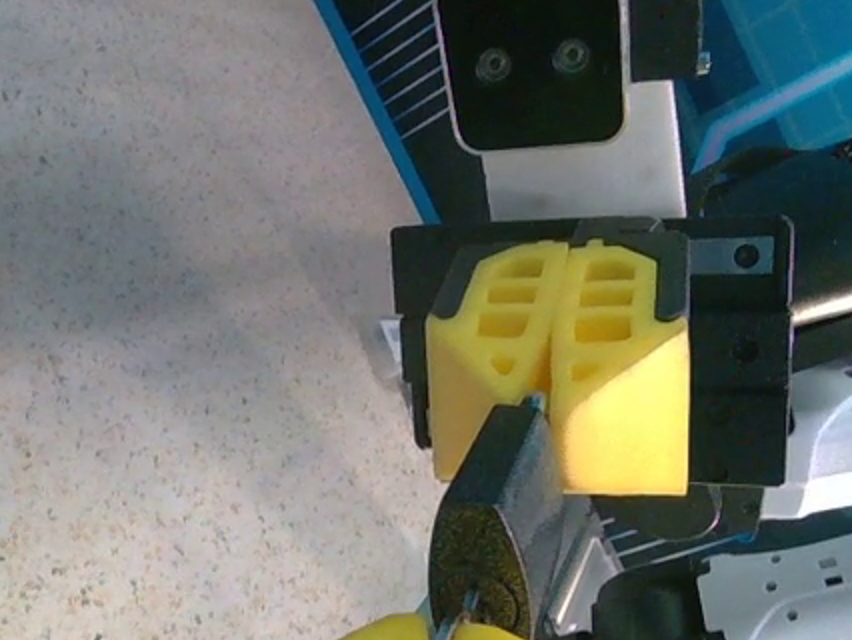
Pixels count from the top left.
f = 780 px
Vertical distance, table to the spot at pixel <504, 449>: 214 mm
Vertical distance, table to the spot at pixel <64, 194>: 0 mm
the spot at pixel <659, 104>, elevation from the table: 244 mm
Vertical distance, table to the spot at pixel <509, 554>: 214 mm
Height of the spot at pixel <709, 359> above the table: 229 mm
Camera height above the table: 255 mm
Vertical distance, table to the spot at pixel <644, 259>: 230 mm
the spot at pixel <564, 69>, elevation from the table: 230 mm
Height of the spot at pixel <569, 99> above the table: 228 mm
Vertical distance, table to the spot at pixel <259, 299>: 0 mm
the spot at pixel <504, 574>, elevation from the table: 212 mm
